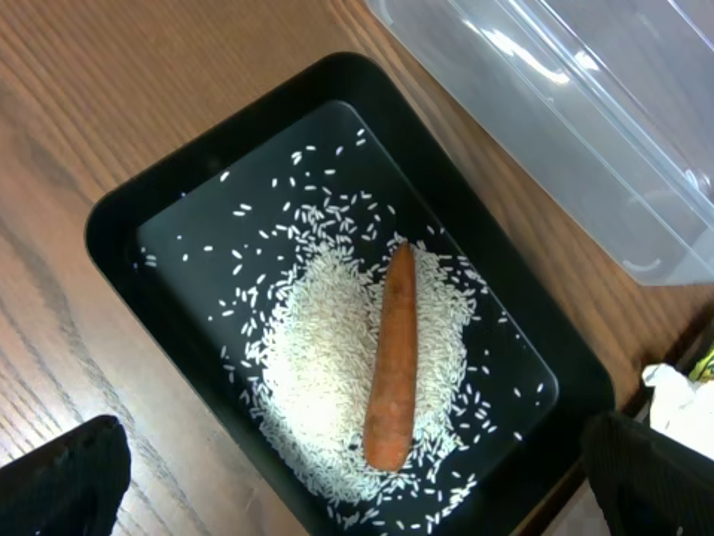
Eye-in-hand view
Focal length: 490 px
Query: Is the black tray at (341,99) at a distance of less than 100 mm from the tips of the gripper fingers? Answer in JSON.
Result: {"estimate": false}
